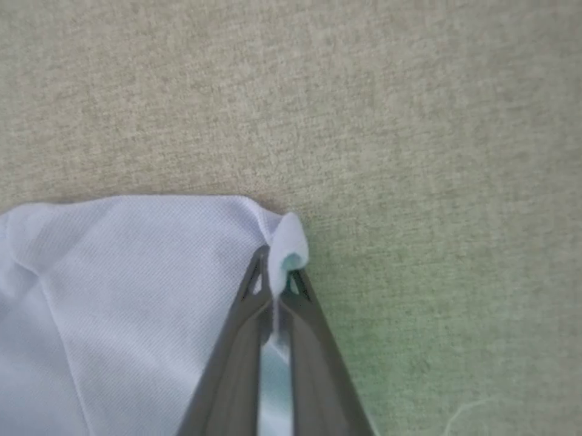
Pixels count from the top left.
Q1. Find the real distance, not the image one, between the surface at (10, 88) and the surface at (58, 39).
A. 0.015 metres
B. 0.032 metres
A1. B

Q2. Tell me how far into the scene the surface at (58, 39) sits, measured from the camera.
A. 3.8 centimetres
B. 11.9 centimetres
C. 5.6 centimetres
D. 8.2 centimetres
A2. B

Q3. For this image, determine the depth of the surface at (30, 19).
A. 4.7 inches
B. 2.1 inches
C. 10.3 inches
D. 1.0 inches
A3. A

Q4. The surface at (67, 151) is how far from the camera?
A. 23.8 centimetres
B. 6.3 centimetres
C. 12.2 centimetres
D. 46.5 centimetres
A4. C

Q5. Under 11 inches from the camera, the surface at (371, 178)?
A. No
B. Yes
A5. B

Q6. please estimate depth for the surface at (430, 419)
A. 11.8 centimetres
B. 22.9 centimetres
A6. A

